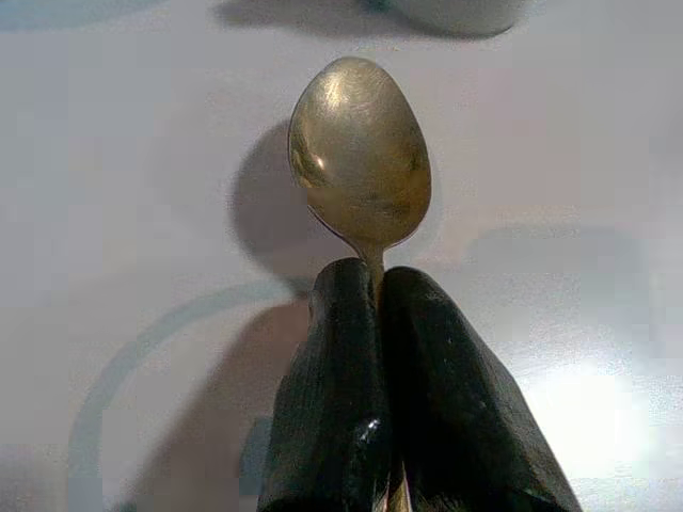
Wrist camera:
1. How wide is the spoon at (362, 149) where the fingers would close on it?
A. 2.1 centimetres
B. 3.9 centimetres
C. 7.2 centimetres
B. 3.9 centimetres
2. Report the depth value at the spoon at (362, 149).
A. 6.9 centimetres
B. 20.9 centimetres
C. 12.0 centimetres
C. 12.0 centimetres
